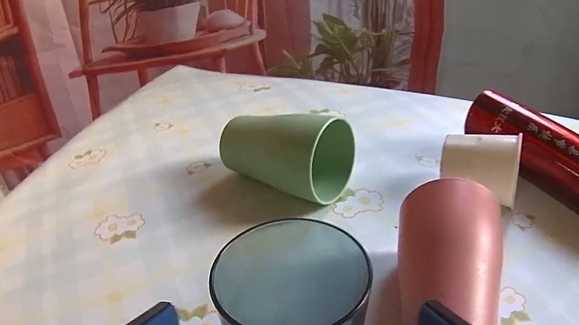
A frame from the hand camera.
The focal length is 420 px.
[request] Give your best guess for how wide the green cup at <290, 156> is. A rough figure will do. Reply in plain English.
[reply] Approximately 64 millimetres.
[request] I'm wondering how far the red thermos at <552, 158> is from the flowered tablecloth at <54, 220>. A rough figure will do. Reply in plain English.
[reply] Around 455 millimetres, point to point.
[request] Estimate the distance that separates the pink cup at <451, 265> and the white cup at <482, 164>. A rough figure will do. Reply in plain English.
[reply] Around 130 millimetres.
